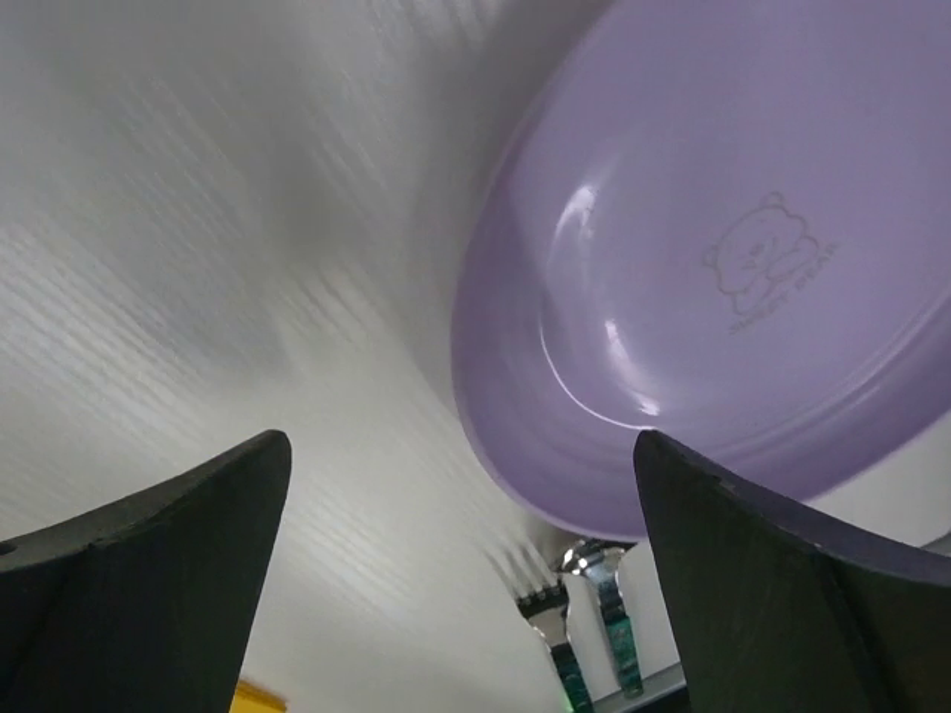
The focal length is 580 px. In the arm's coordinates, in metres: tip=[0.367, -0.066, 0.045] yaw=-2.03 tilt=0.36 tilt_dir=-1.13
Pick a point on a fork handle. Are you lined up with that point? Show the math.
Fork handle: pixel (562, 654)
Spot straight below the gripper: (441, 380)
Offset right in the picture ≈ 0.060 m
Offset up in the picture ≈ -0.189 m
Picture right, in the arm's axes = (cos(yaw), sin(yaw)) = (cos(-2.03), sin(-2.03)) = (-0.443, -0.896)
Picture up, in the arm's axes = (-sin(yaw), cos(yaw)) = (0.896, -0.443)
Move = offset right · picture right + offset up · picture up = 0.060 · (-0.443, -0.896) + (-0.189) · (0.896, -0.443) = (-0.196, 0.030) m
Target = tip + move = (0.367, -0.066) + (-0.196, 0.030) = (0.171, -0.036) m
Distance to move = √((-0.196)² + 0.030²) = 0.198 m
Lined up (within 0.02 m)? 0.198 ≥ 0.02, so no
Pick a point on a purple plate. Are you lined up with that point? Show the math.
Purple plate: pixel (708, 260)
Spot straight below the gripper: (441, 380)
Offset right in the picture ≈ 0.080 m
Offset up in the picture ≈ 0.031 m
Picture right, in the arm's axes = (cos(yaw), sin(yaw)) = (cos(-2.03), sin(-2.03)) = (-0.443, -0.896)
Picture up, in the arm's axes = (-sin(yaw), cos(yaw)) = (0.896, -0.443)
Move = offset right · picture right + offset up · picture up = 0.080 · (-0.443, -0.896) + 0.031 · (0.896, -0.443) = (-0.008, -0.085) m
Target = tip + move = (0.367, -0.066) + (-0.008, -0.085) = (0.359, -0.151) m
Distance to move = √((-0.008)² + (-0.085)²) = 0.085 m
Lined up (within 0.02 m)? 0.085 ≥ 0.02, so no
